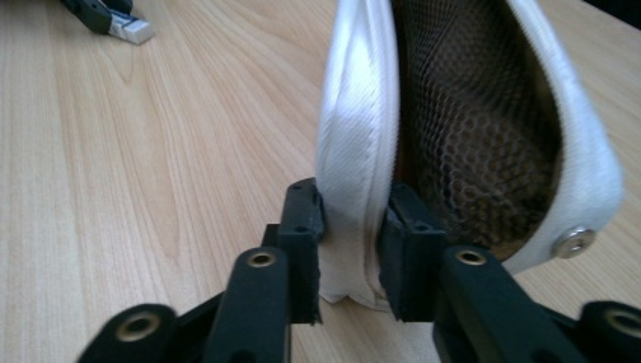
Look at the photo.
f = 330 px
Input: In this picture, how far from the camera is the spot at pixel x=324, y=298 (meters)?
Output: 0.148 meters
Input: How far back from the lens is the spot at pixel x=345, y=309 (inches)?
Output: 5.8 inches
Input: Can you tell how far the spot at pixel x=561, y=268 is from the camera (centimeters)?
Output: 16.9 centimeters
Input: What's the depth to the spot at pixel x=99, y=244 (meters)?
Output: 0.155 meters
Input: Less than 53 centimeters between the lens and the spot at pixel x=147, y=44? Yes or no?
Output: Yes
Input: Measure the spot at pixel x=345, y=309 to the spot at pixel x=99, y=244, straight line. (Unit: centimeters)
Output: 12.0 centimeters
